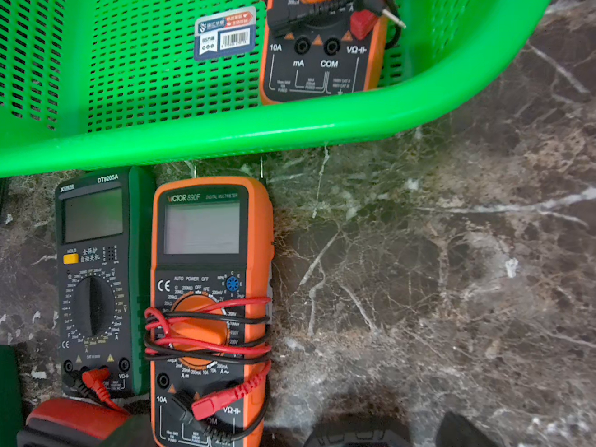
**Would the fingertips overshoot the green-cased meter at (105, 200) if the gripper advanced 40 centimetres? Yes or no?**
yes

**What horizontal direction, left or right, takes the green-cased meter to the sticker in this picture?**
right

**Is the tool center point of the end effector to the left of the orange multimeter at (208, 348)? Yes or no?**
no

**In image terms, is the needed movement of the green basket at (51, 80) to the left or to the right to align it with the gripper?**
right

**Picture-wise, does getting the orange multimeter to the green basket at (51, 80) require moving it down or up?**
up

